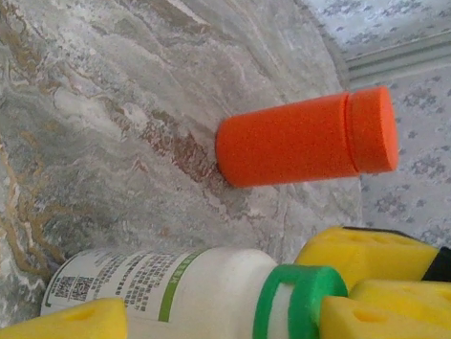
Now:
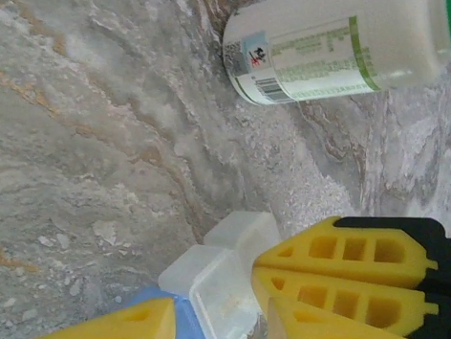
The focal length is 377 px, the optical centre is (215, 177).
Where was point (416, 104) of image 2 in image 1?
hidden
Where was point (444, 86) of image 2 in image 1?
hidden
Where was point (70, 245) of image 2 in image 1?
out of view
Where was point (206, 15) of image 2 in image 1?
[10, 257]
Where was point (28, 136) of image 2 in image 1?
out of view
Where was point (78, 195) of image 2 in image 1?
out of view
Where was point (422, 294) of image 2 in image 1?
moved
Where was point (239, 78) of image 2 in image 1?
hidden
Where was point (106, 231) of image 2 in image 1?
out of view
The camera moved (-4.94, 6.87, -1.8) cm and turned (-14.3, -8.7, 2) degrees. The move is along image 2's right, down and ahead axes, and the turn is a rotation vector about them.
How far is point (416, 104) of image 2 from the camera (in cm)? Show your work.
In image 1: hidden, so can't triangulate
Depth by eye ≈ 40.8 cm
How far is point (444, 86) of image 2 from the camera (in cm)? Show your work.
In image 1: hidden, so can't triangulate
Depth by eye ≈ 50.3 cm
